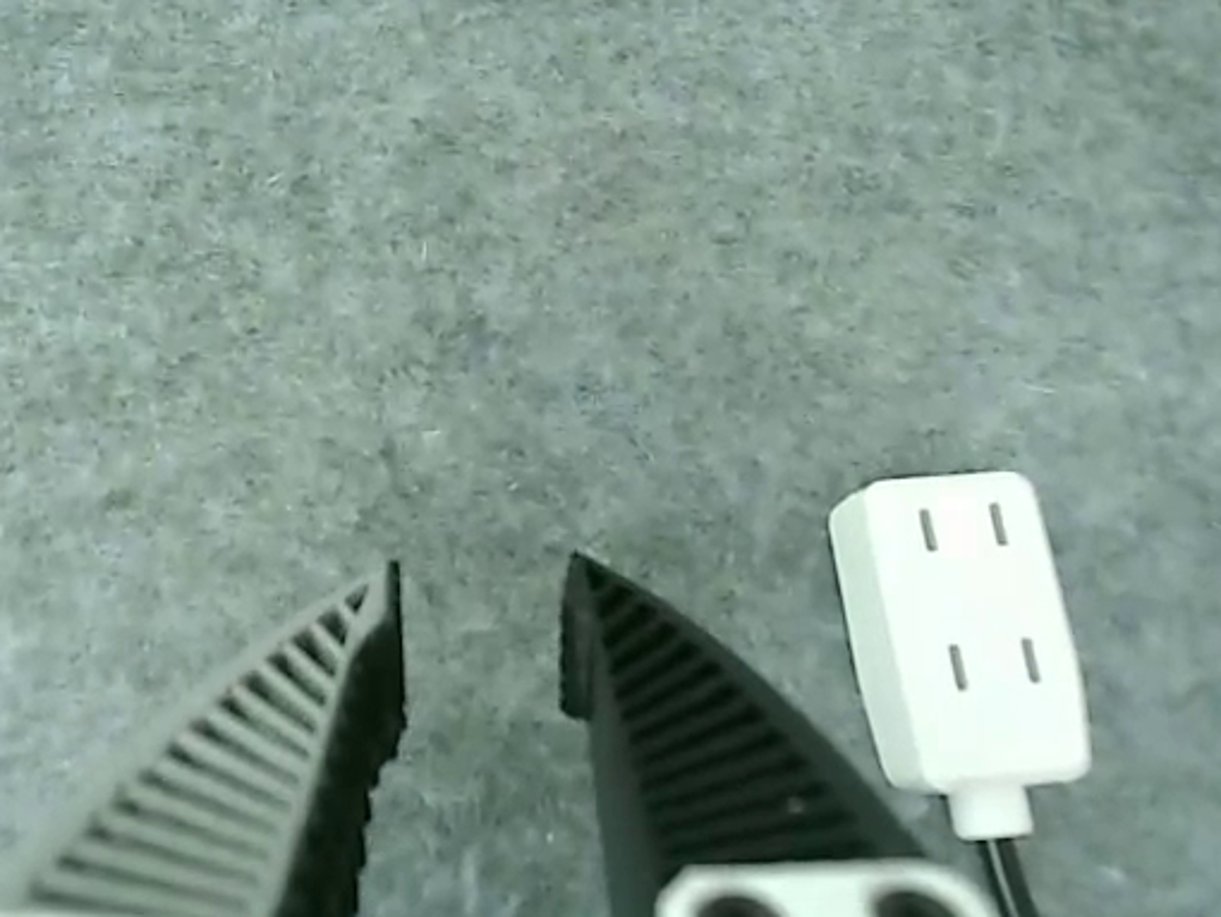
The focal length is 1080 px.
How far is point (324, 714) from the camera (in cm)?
9.6
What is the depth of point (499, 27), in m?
0.246
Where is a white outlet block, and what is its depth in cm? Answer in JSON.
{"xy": [954, 633], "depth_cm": 17.0}
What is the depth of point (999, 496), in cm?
17.8
